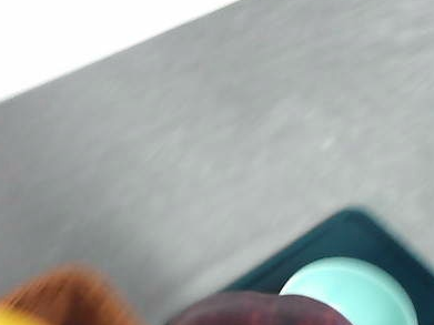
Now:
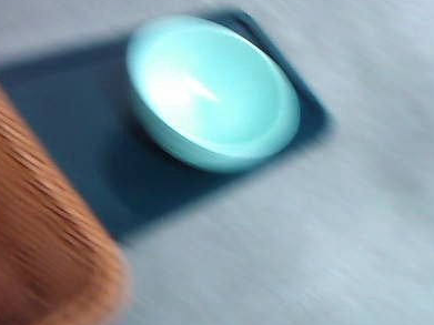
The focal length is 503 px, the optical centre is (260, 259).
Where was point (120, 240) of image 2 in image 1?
out of view
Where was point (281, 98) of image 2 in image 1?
[404, 314]
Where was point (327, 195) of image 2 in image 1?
out of view
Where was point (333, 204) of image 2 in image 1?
out of view
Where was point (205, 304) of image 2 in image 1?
out of view
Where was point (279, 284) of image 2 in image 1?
out of view
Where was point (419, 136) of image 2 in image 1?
out of view
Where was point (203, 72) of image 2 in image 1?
[331, 292]
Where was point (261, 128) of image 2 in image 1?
out of view
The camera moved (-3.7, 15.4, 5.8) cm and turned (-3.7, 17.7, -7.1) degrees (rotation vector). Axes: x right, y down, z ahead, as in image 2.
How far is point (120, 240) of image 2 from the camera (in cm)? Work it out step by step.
In image 1: out of view, so can't triangulate
Depth by eye ≈ 34.5 cm
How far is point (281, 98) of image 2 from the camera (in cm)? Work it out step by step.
In image 1: (404, 314)
Lens distortion: small
With the camera's turn undone = (404, 314) rotated by (3.7, -17.7, 7.1) degrees = (239, 287)
Disparity in y = 287 - 98 = 189 px
Pixels from centre = 287 - 259 = 28 px
Depth = (focal length · move down - pixels from centre · move ahead) / disparity = (503 · 15.4 - 28 · 5.8) / 189 = (7746.2 - 162.4) / 189 = 7583.8 / 189 = 40.1 cm
